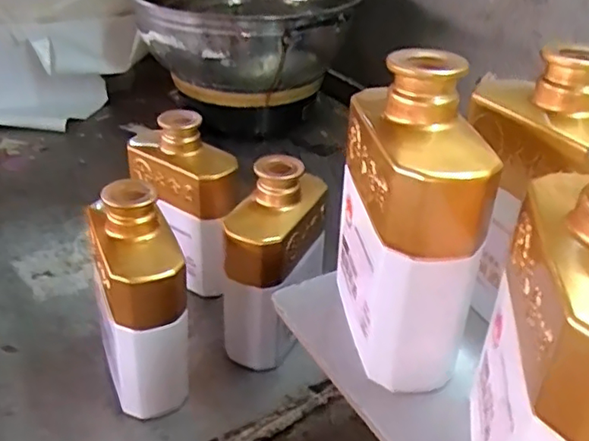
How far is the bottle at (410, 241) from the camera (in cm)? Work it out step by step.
Endpoints: (432, 49), (403, 392)
Real size ~ 18.5 cm
Size in the image = sqrt((432 - 403)**2 + (392 - 49)**2) = 344 px
Focal length ~ 580 px
Depth = focal length * real size / size in the image = 580 * 18.5 / 344 = 31.2 cm
